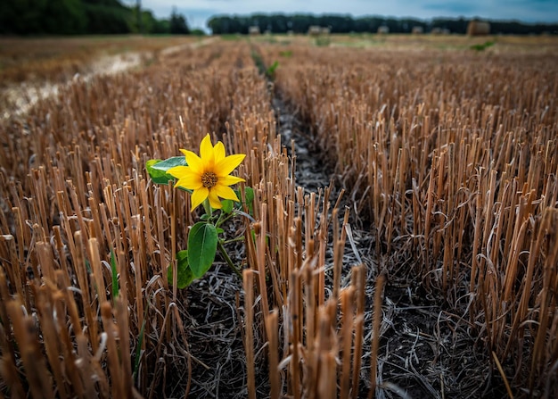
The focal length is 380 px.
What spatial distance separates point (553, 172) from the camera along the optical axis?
4.78 feet

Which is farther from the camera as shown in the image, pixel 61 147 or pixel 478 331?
pixel 61 147

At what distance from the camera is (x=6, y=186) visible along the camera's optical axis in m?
1.96

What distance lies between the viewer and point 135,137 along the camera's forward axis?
224cm

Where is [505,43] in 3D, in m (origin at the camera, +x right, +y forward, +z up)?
(9.03, 15.31, 6.21)

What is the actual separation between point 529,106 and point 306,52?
23.1 feet

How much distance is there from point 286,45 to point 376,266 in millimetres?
14850

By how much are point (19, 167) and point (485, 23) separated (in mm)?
27148

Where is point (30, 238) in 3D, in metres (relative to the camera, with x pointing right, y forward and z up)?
(-0.86, 1.34, -0.14)

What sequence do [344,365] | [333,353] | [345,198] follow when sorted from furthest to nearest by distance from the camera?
1. [345,198]
2. [344,365]
3. [333,353]

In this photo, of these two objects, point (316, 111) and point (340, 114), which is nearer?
point (340, 114)

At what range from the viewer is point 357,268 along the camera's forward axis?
2.22ft

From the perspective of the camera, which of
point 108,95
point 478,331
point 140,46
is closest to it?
point 478,331

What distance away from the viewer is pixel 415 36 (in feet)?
83.7

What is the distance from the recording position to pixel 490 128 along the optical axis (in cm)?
202

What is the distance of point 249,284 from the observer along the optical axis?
26.8 inches

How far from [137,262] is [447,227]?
0.97 metres

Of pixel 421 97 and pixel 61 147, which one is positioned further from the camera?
pixel 421 97

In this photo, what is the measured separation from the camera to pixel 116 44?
19.2m

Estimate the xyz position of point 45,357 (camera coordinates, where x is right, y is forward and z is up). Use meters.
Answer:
(-0.59, 0.97, -0.40)

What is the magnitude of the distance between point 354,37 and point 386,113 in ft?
76.7

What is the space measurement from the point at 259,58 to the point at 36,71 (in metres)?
4.80

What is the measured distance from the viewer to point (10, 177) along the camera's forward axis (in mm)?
2346
